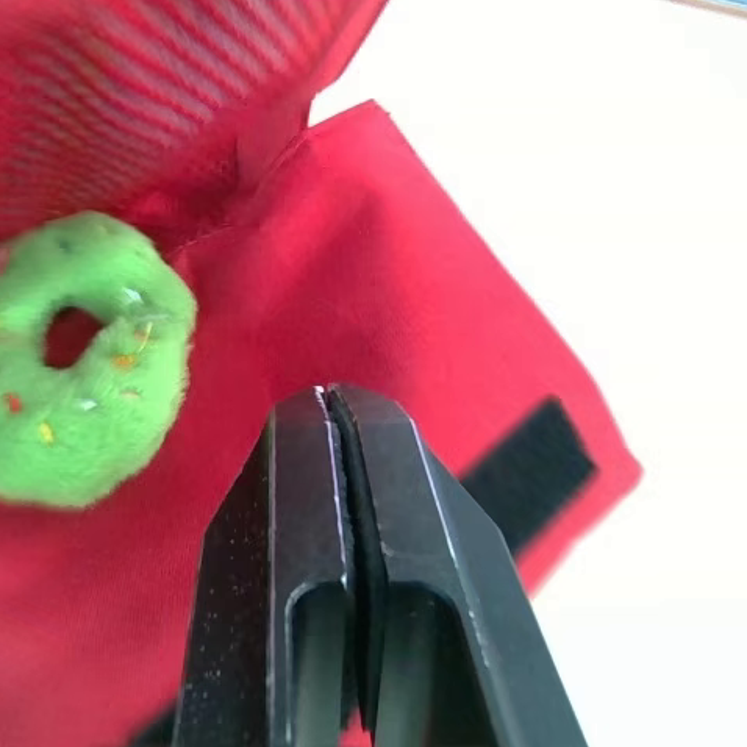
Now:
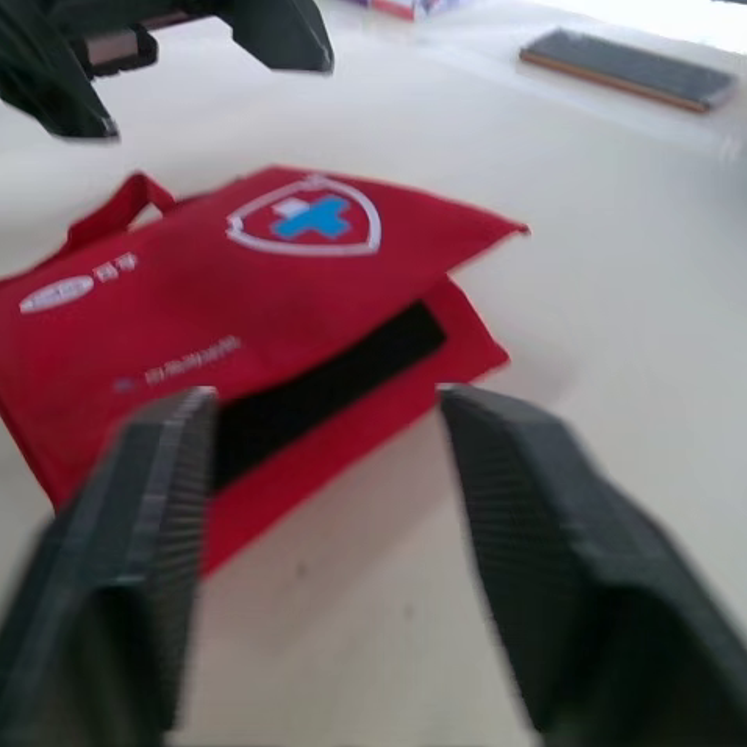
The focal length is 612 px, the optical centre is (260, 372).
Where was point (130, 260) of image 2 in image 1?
moved
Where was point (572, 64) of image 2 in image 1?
out of view
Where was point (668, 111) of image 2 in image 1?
out of view
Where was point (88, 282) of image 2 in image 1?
moved
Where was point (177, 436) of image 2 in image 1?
on the gripper
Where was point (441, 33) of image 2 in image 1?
out of view
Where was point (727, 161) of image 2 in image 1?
out of view
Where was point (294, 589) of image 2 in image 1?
out of view
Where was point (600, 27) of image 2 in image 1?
out of view
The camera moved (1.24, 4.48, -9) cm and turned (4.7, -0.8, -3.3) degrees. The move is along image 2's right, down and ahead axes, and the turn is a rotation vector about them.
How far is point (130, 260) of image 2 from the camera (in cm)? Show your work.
Same point in image 1: it moved, so can't triangulate
Depth ≈ 25.2 cm
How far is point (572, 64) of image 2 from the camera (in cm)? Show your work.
Same point in image 1: out of view, so can't triangulate
Depth ≈ 47.8 cm
